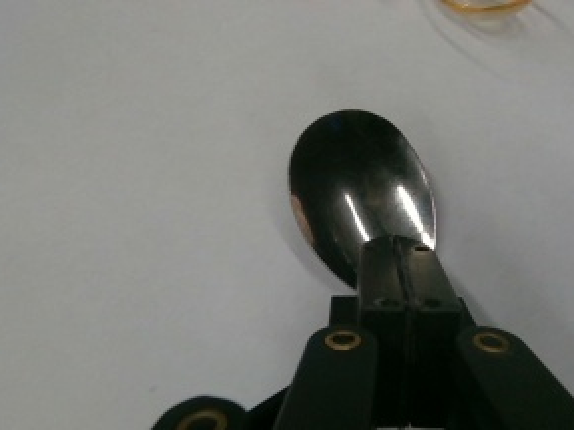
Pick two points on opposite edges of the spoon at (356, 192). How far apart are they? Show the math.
Real size ≈ 3.1 cm
Opposite edges: (297, 221), (419, 162)
Size in the image = √((419 − 297)² + (221 − 162)²) = 136 px
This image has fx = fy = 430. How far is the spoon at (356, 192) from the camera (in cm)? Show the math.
Distance = focal length × real size ÷ size in the image = 430 × 3.1 ÷ 136 = 9.8 cm
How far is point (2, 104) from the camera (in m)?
0.142
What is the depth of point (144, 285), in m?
0.116
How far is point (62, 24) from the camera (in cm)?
15.6
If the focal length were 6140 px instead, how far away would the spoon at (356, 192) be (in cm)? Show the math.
Distance = focal length × real size ÷ size in the image = 6140 × 3.1 ÷ 136 = 140.0 cm
